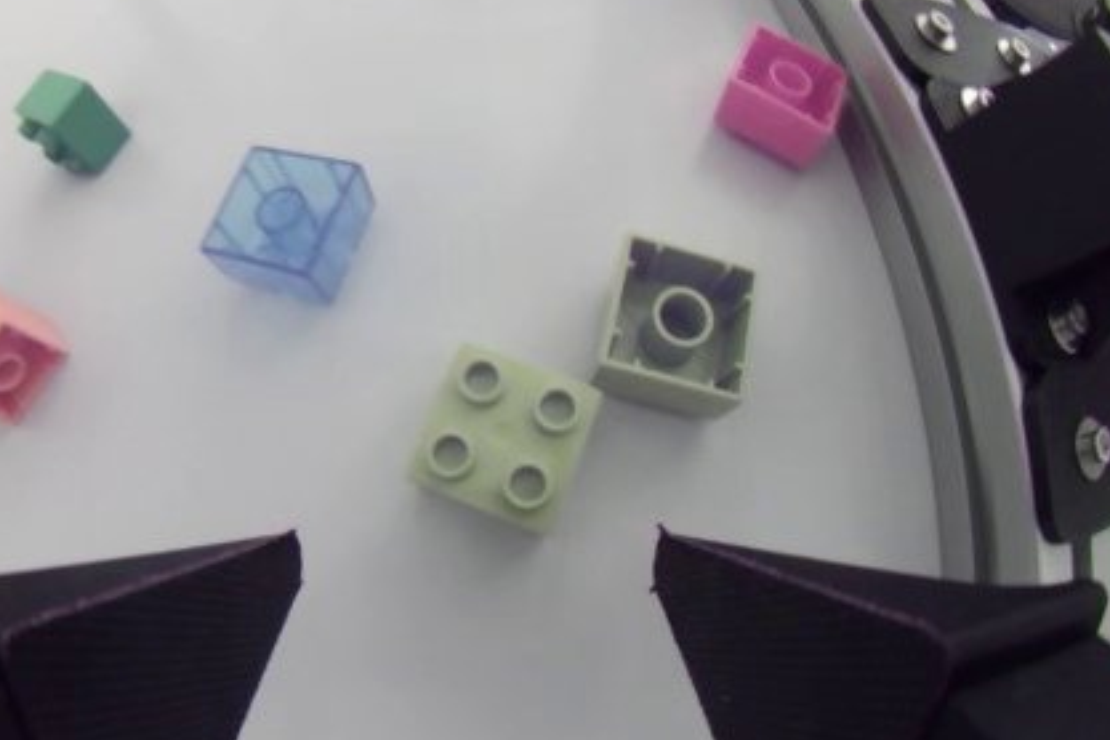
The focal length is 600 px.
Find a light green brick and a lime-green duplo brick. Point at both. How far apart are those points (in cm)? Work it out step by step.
Light green brick: at (674, 331), depth ≈ 13.2 cm
Lime-green duplo brick: at (504, 440), depth ≈ 11.9 cm
Offset across the image ≈ 4.6 cm
Depth offset = 13.2 - 11.9 = 1.3 cm
Distance = sqrt(offset across the image^2 + depth offset^2) = sqrt(4.6^2 + 1.3^2) = 4.8 cm
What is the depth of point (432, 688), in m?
0.126
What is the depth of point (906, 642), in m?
0.043
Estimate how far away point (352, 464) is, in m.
0.140
